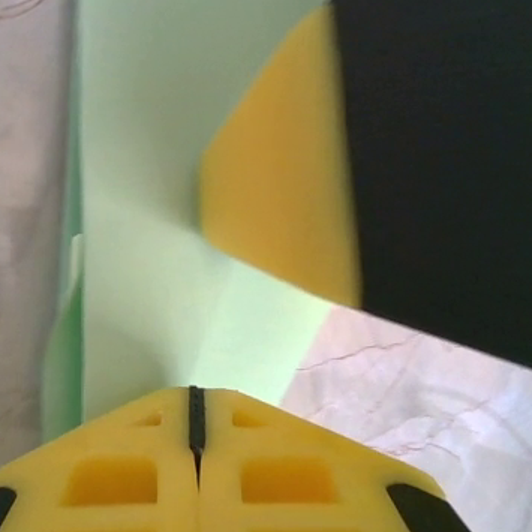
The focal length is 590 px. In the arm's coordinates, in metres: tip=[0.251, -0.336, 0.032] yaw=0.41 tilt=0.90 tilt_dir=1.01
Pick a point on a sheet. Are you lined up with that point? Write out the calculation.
Sheet: pixel (173, 63)
Where the gripper would land if lowered vertically: (141, 402)
Gap right in the picture ≈ 0.006 m
Gap up in the picture ≈ 0.059 m
Picture right, in the arm's axes = (cos(yaw), sin(yaw)) = (cos(0.41), sin(0.41)) = (0.917, 0.399)
Picture up, in the arm's axes = (-sin(yaw), cos(yaw)) = (-0.399, 0.917)
Move = gap right * picture right + gap up * picture up = 0.006 * (0.917, 0.399) + 0.059 * (-0.399, 0.917) = (-0.018, 0.056) m
Goal = tip + move = (0.251, -0.336) + (-0.018, 0.056) = (0.233, -0.280) m
Distance to move = sqrt((-0.018)^2 + 0.056^2) = 0.059 m
Lined up (within 0.02 m)? 0.059 >= 0.02, so no
